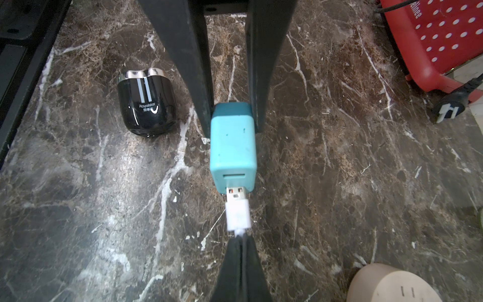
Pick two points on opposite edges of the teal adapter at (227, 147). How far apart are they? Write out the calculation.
True size ~ 2.4 cm
Edge pixels: (210, 149), (255, 146)
Size in the image = sqrt((255 - 210)**2 + (149 - 146)**2) = 45 px
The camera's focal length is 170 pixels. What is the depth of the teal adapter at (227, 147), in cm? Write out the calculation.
Distance from the camera = focal length * true size / size in the image = 170 * 2.4 / 45 = 9.1 cm
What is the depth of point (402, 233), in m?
0.223
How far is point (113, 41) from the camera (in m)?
0.226
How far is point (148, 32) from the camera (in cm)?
24.2
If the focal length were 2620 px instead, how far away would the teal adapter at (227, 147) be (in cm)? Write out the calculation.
Distance from the camera = focal length * true size / size in the image = 2620 * 2.4 / 45 = 139.7 cm
